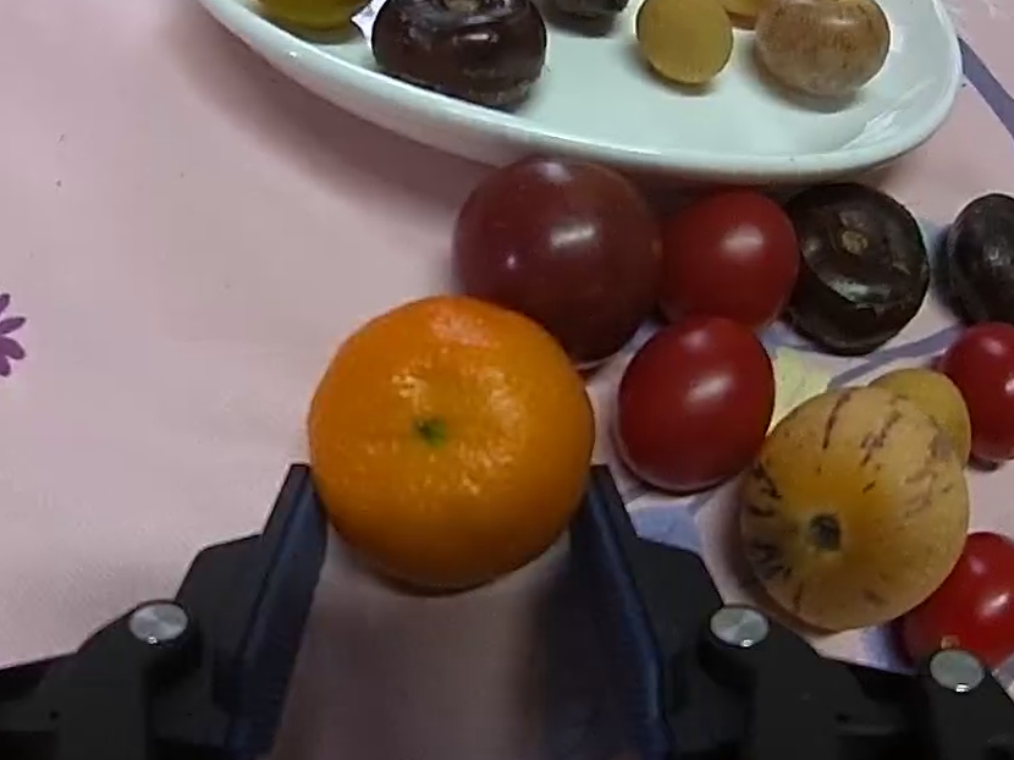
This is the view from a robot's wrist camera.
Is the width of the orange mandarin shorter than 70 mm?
Yes.
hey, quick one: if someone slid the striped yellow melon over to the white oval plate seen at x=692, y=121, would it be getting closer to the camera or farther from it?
Farther.
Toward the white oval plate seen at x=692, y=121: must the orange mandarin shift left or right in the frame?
Right.
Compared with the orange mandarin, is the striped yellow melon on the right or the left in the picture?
Right.
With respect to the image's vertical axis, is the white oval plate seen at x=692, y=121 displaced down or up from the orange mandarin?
Up.
